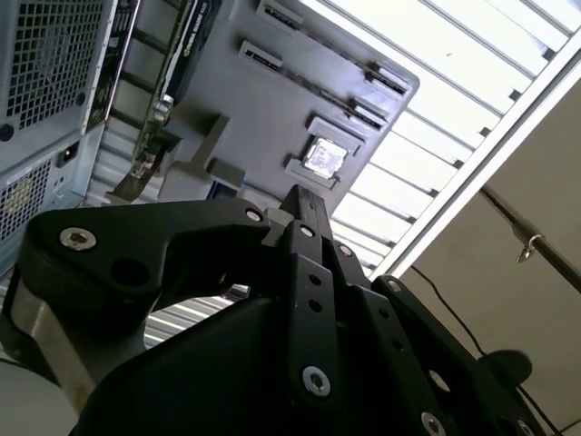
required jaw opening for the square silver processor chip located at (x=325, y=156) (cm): 3.8
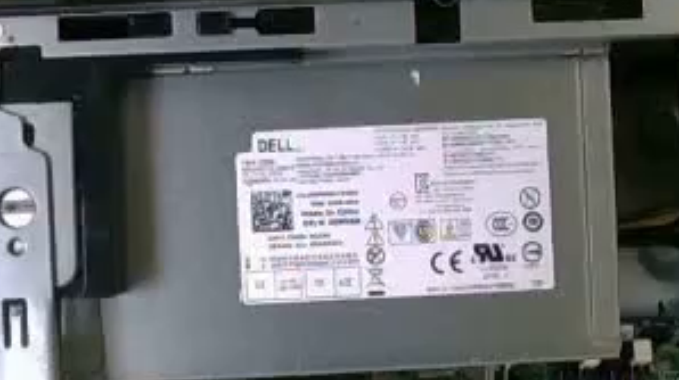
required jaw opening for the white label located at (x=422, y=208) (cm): 4.2
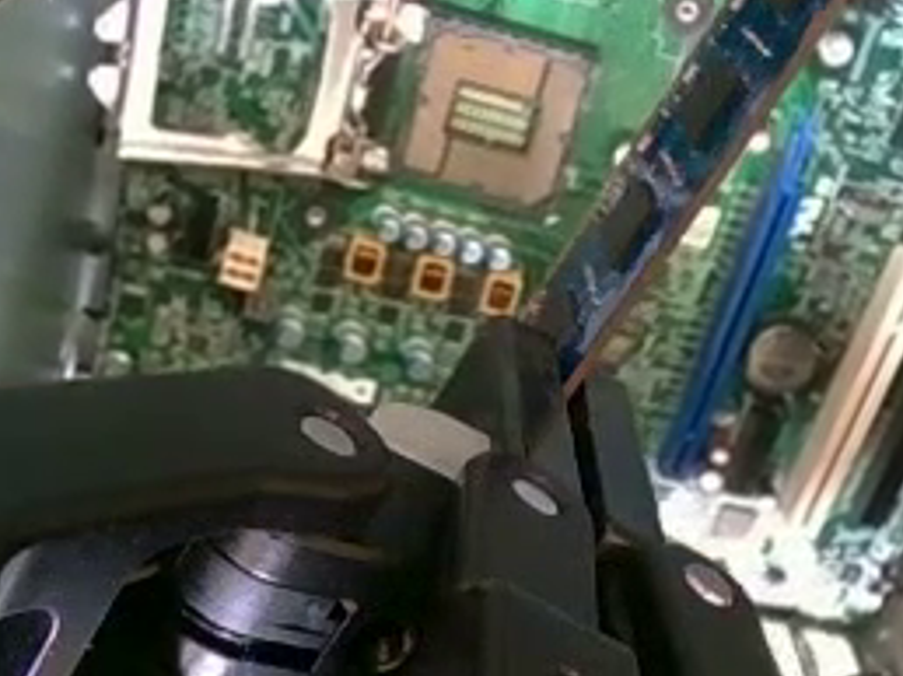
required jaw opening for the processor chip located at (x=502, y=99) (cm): 3.8
